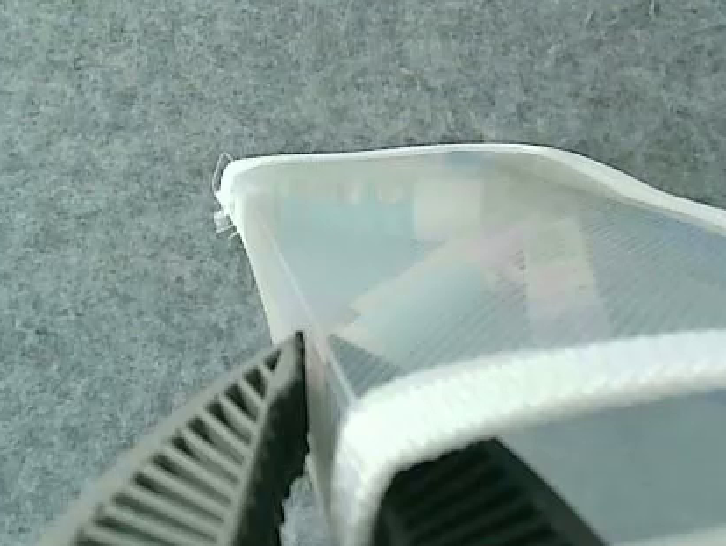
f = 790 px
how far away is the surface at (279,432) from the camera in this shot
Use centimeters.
Around 10.8 centimeters.

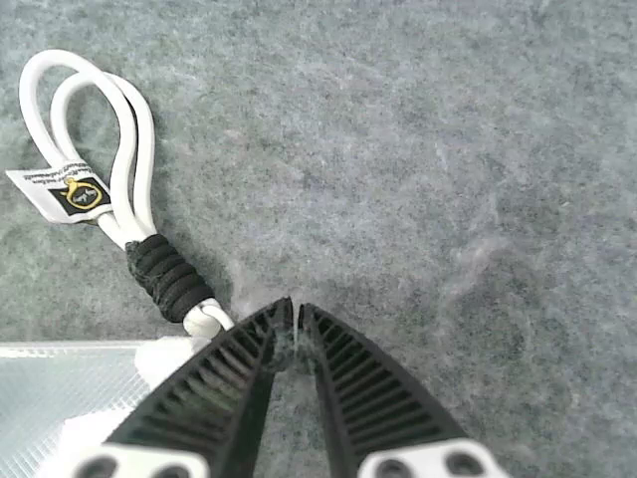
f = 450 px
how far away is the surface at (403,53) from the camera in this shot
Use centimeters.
Around 19.9 centimeters.

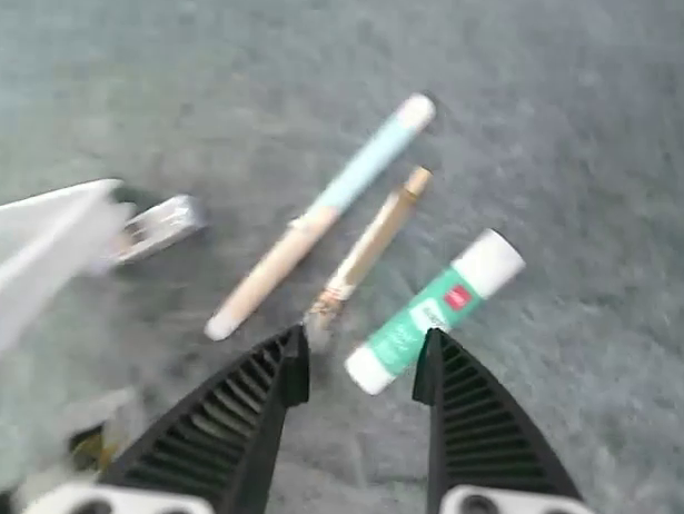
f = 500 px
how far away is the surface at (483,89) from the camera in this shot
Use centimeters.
Around 22.5 centimeters.

